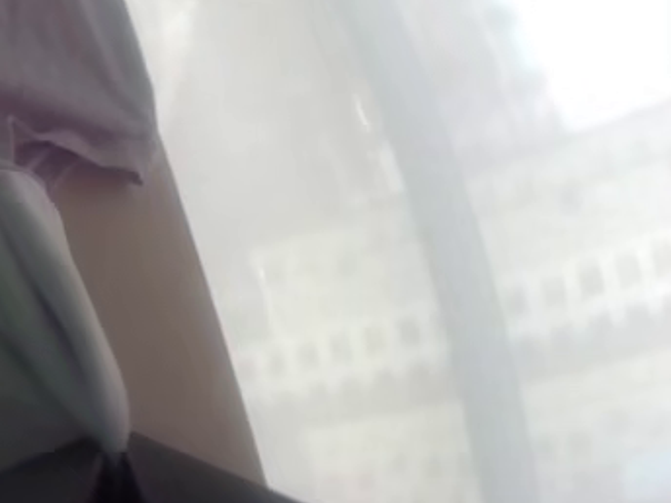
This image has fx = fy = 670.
**Question:** Could you check if point [262, 231] is closer to the camera than 2000 millimeters?
**Answer:** yes

**Question:** Quick check: how far is point [646, 268] from point [453, 277] (millimeters)?
**Answer:** 216 millimeters

**Question:** point [398, 404] further from lens than point [646, 268]
**Answer:** yes

**Question:** In this photo, does point [523, 112] lie less than 1000 millimeters from the point the shot was taken from?
**Answer:** yes

